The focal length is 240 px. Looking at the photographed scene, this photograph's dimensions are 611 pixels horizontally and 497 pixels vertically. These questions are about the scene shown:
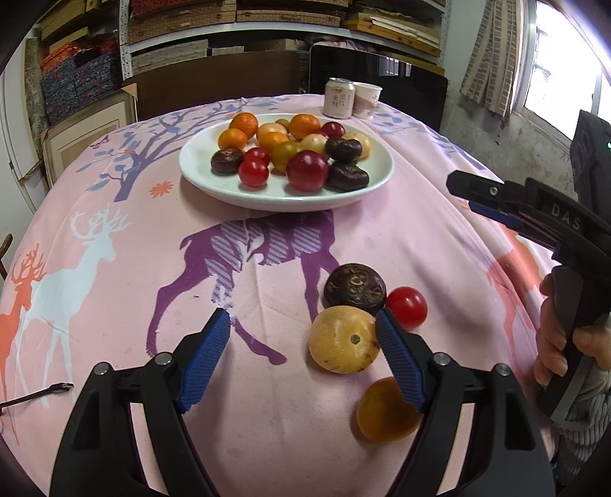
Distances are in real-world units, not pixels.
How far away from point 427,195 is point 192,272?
0.278 m

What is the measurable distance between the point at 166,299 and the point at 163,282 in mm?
17

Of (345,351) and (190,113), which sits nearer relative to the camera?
(345,351)

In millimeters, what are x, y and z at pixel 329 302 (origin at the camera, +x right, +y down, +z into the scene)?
(19, 34, 153)

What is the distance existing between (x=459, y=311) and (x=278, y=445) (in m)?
0.166

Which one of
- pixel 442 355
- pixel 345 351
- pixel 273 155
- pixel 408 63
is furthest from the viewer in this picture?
pixel 408 63

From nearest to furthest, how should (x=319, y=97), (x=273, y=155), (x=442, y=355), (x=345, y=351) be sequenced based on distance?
(x=442, y=355) → (x=345, y=351) → (x=273, y=155) → (x=319, y=97)

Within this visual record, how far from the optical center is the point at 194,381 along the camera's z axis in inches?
2.80

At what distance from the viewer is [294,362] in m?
0.132

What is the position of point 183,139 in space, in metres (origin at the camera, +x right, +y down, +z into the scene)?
(-0.204, -0.193, 0.334)

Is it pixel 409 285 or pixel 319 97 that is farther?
pixel 319 97

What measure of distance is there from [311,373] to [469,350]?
0.401 ft

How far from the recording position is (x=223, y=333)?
10.9 cm

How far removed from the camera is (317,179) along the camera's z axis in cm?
21.2

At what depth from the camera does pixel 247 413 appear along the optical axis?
10.8 centimetres

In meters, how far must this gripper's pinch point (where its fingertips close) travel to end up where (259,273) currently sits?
0.057

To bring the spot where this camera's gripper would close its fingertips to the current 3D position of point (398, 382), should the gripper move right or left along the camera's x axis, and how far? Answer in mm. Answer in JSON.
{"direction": "right", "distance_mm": 40}

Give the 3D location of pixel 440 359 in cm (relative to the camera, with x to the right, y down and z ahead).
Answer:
(5.2, 4.0, 7.0)

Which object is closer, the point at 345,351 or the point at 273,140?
the point at 345,351

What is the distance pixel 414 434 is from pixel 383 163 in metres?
0.274

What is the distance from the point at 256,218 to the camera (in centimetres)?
21.4

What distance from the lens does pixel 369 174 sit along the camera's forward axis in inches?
10.40

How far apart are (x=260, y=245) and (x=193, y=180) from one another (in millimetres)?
85

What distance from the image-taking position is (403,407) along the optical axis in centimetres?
8.6

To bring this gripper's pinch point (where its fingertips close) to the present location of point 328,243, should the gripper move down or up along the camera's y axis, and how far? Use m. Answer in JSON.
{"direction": "up", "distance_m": 0.042}

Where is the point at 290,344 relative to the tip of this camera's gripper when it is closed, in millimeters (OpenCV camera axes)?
(-7, 23, 10)

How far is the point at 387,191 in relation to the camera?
26.3 centimetres
